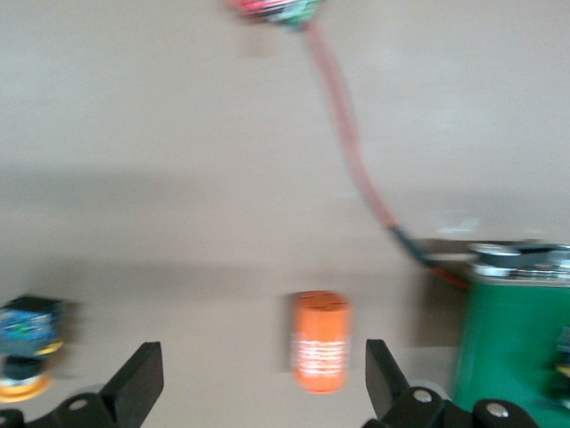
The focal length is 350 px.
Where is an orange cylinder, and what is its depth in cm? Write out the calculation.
Position in the image: (321, 330)
Edge pixels: (319, 393), (323, 291)
Size in pixels = √((323 − 319)² + (393 − 291)²) = 102 px
Real size ≈ 8.9 cm
Distance = focal length × real size / size in pixels = 350 × 8.9 / 102 = 30.5 cm
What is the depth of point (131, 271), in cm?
30.3
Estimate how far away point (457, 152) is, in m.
0.32
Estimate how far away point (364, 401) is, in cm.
36.8
